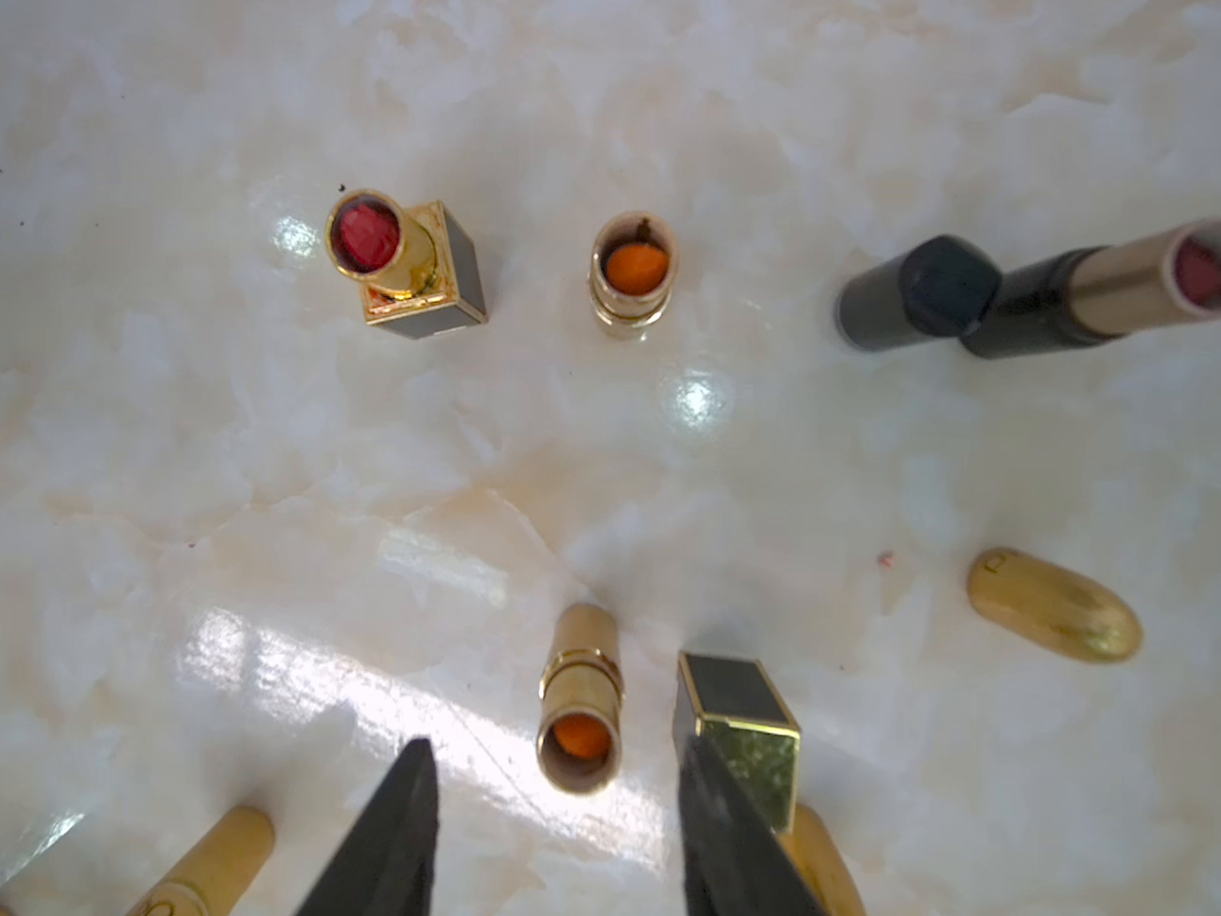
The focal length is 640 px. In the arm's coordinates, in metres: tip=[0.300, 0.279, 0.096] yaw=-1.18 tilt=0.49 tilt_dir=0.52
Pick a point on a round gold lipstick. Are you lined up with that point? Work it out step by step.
Round gold lipstick: at (578, 713)
Where the gripper would land: (571, 697)
Error right in the image ≈ 0.001 m
Error up in the image ≈ -0.002 m
Image right, in the arm's axes = (cos(yaw), sin(yaw)) = (cos(-1.18), sin(-1.18)) = (0.381, -0.925)
Image up, in the arm's axes = (-sin(yaw), cos(yaw)) = (0.925, 0.381)
Move = error right × image right + error up × image up = 0.001 × (0.381, -0.925) + (-0.002) × (0.925, 0.381) = (-0.001, -0.002) m
Target = tip + move = (0.300, 0.279) + (-0.001, -0.002) = (0.299, 0.277) m
Distance to move = √((-0.001)² + (-0.002)²) = 0.002 m
Lined up (within 0.02 m)? 0.002 < 0.02, so yes
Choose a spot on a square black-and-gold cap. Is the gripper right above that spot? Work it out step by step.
Square black-and-gold cap: at (735, 721)
Where the gripper would land: (571, 697)
Error right in the image ≈ 0.035 m
Error up in the image ≈ -0.009 m
Image right, in the arm's axes = (cos(yaw), sin(yaw)) = (cos(-1.18), sin(-1.18)) = (0.381, -0.925)
Image up, in the arm's axes = (-sin(yaw), cos(yaw)) = (0.925, 0.381)
Move = error right × image right + error up × image up = 0.035 × (0.381, -0.925) + (-0.009) × (0.925, 0.381) = (0.005, -0.036) m
Target = tip + move = (0.300, 0.279) + (0.005, -0.036) = (0.305, 0.243) m
Distance to move = √(0.005² + (-0.036)²) = 0.036 m
Lined up (within 0.02 m)? 0.036 ≥ 0.02, so no
